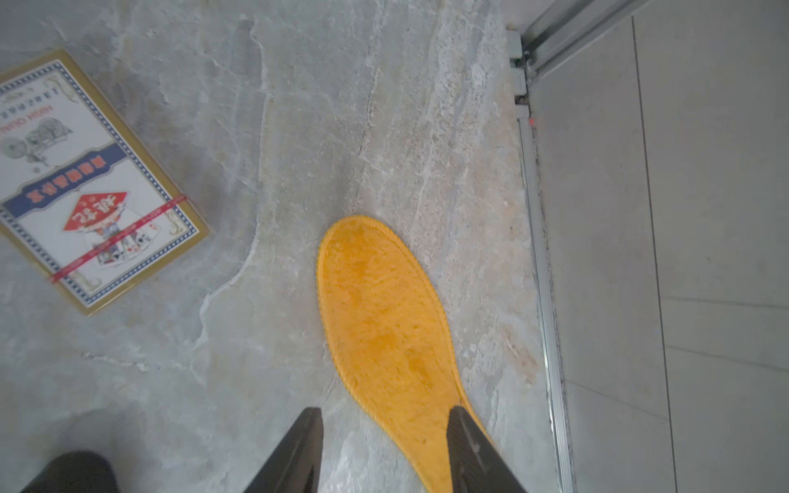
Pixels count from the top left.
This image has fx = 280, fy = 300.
How far forward, along the gripper's axis, is the orange-edged insole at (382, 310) from the tips of the jaws? Tell me briefly.
Answer:
About 85 millimetres, forward only.
